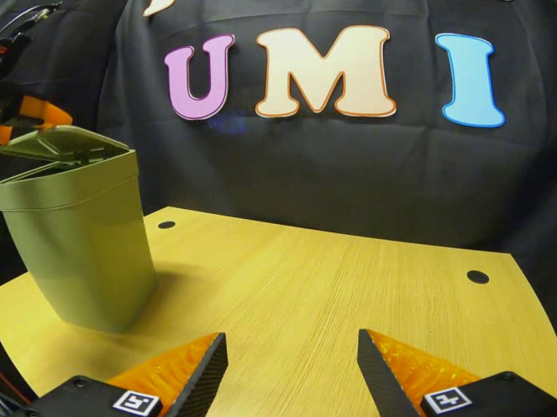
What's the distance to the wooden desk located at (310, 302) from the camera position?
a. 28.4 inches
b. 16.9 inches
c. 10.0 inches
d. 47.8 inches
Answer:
b
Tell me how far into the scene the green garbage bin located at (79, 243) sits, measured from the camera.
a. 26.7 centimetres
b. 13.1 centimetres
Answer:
a
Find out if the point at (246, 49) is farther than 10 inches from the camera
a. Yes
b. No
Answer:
a
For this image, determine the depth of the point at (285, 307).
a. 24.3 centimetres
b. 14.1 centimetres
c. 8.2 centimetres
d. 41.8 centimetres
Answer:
d
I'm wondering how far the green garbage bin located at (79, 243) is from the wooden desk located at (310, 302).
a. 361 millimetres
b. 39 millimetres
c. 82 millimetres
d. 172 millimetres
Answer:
a
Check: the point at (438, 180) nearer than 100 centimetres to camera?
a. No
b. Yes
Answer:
b
